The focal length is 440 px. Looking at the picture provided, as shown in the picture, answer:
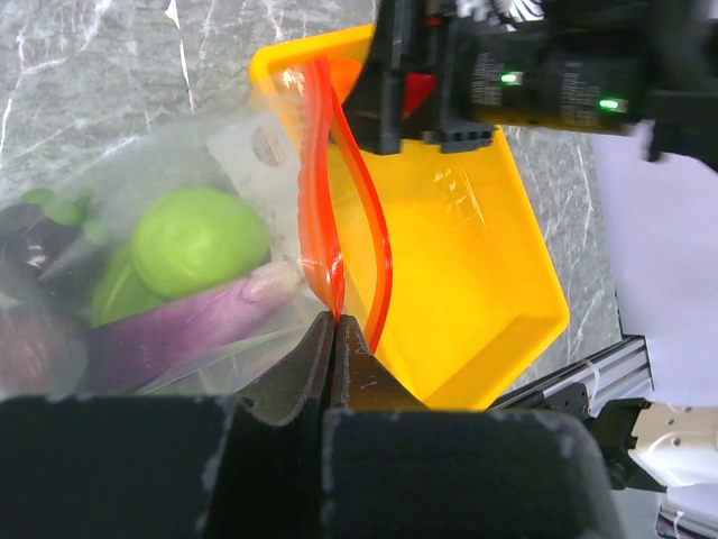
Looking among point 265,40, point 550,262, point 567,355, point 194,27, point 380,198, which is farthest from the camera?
point 567,355

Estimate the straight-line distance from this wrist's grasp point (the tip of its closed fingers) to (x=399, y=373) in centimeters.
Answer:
24.2

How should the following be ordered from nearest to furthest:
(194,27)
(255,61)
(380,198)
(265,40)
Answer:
1. (255,61)
2. (194,27)
3. (265,40)
4. (380,198)

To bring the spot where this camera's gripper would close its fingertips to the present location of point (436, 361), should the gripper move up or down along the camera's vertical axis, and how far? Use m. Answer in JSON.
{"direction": "down", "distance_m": 0.079}

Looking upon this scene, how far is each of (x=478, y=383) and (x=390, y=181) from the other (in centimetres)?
23.0

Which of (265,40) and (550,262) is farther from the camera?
(550,262)

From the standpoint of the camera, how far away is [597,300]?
657mm

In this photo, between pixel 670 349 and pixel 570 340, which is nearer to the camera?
pixel 570 340

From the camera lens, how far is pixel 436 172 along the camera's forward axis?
1.628 ft

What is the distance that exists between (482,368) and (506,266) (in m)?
0.13

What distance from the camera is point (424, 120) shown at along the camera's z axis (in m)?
0.31

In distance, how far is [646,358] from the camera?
2.355 feet

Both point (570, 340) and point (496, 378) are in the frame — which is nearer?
point (496, 378)

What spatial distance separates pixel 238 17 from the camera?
387 mm

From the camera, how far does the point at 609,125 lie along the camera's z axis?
0.774 ft

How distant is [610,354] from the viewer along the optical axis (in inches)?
26.25

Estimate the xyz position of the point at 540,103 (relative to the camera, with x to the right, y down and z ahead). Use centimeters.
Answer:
(10.6, -9.8, 25.3)

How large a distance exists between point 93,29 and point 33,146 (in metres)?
0.10

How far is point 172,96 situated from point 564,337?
559mm

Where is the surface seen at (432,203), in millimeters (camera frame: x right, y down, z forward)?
(84, -76, 489)

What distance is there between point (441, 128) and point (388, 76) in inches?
1.88

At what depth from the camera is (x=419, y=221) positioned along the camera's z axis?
1.568ft

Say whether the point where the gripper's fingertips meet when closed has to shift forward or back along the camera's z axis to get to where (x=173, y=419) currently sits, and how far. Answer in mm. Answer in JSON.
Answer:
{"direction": "back", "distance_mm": 117}

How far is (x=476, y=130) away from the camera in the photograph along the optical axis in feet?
1.05

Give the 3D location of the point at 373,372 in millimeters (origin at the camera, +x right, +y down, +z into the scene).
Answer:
(3, 21, 93)

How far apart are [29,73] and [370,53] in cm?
23.9

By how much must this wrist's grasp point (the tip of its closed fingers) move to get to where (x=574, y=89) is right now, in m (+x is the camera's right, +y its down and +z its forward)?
(0.124, -0.117, 0.086)
